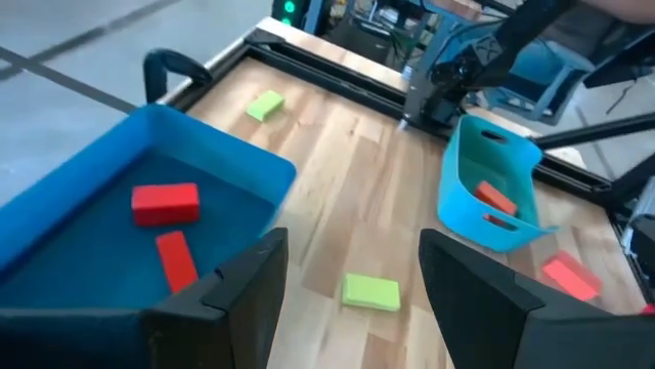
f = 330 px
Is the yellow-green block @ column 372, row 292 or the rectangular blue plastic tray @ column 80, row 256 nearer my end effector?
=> The yellow-green block.
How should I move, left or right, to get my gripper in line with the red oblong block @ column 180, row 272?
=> Left.
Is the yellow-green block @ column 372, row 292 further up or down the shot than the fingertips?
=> Down.
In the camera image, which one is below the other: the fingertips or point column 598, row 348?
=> Point column 598, row 348.
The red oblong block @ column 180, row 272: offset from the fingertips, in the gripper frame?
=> 14.8 centimeters left / 12.2 centimeters down / 16.3 centimeters forward.
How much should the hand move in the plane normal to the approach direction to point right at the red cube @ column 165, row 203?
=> 17.3 centimeters left / 7.1 centimeters down.
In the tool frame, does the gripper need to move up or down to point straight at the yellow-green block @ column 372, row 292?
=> Down.
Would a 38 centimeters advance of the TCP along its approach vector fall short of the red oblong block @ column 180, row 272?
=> No.
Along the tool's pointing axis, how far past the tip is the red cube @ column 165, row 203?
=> 20.3 centimeters.
